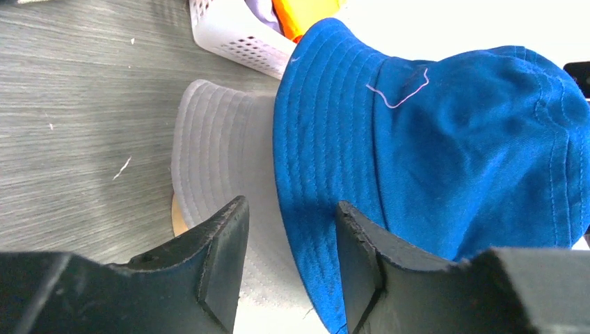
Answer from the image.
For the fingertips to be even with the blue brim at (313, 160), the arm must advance 0.02 m.
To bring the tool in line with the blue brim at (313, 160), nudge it right.
